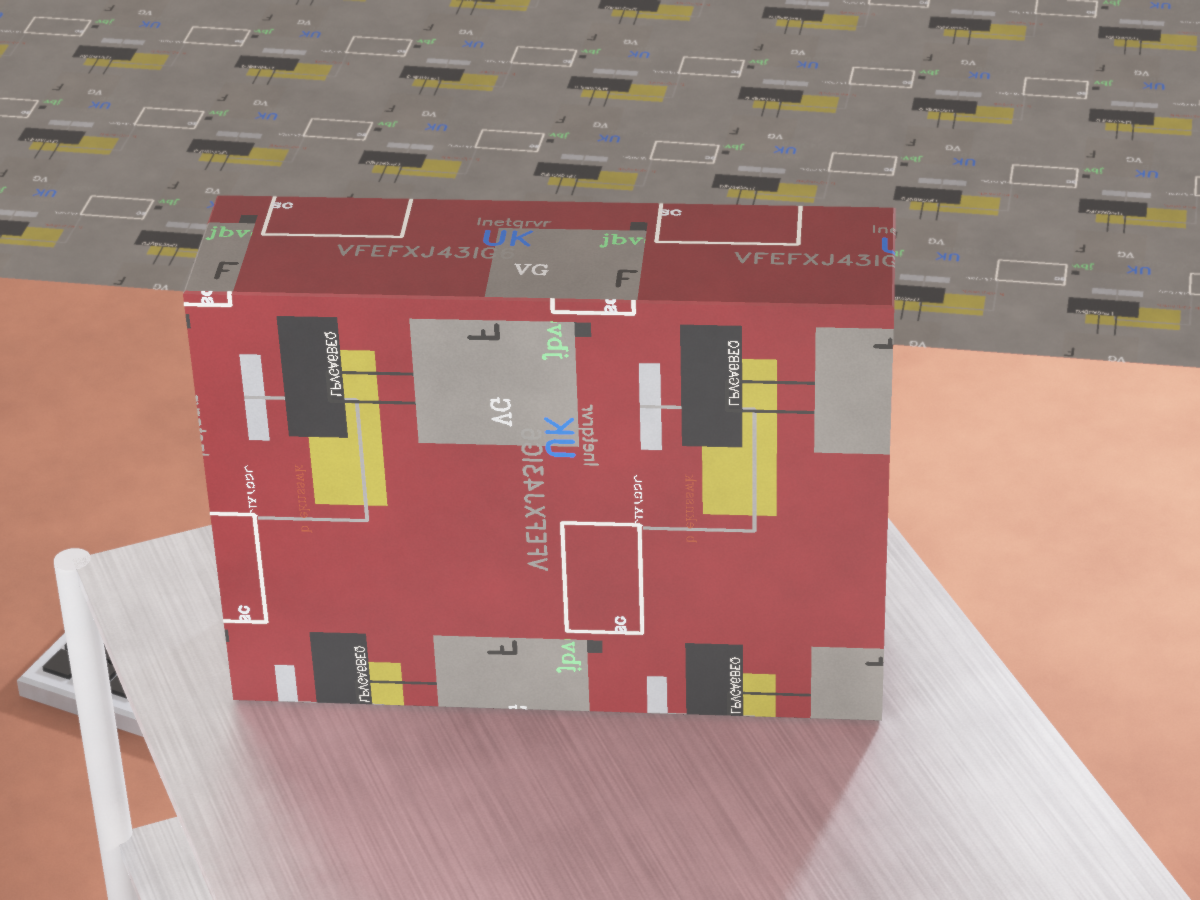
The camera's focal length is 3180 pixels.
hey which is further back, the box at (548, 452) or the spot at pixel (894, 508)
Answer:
spot at pixel (894, 508)
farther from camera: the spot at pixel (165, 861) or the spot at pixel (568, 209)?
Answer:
spot at pixel (165, 861)
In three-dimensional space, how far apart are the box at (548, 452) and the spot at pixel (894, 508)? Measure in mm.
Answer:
665
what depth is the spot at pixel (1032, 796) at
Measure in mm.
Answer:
1086
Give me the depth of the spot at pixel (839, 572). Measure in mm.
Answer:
1083
